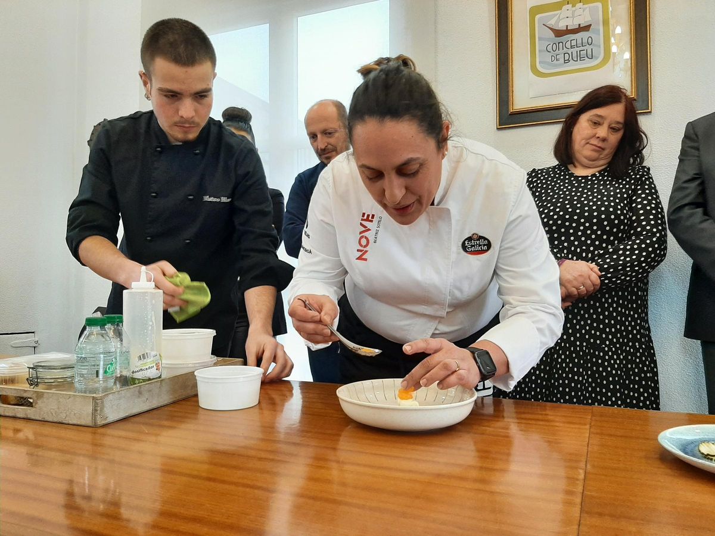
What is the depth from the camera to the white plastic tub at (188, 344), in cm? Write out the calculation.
Edges: (161, 345), (212, 345)
Physical size across the view: about 12.0 cm
Size in pixels = 212 - 161 = 51 px
Focal length: about 560 px
Depth = focal length * physical size / size in pixels = 560 * 12.0 / 51 = 131.8 cm
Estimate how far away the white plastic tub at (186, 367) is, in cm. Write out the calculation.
Edges: (162, 366), (217, 360)
Physical size across the view: about 12.8 cm
Size in pixels = sqrt((217 - 162)^2 + (366 - 360)^2) = 55 px
Depth = focal length * physical size / size in pixels = 560 * 12.8 / 55 = 130.3 cm
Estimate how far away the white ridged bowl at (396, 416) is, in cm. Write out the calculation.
Edges: (335, 393), (474, 405)
Physical size across the view: about 23.2 cm
Size in pixels = sqrt((474 - 335)^2 + (405 - 393)^2) = 140 px
Depth = focal length * physical size / size in pixels = 560 * 23.2 / 140 = 92.8 cm
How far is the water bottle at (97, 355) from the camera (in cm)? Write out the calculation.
Edges: (96, 316), (94, 393)
Physical size across the view: about 14.4 cm
Size in pixels = sqrt((96 - 94)^2 + (393 - 316)^2) = 77 px
Depth = focal length * physical size / size in pixels = 560 * 14.4 / 77 = 104.7 cm
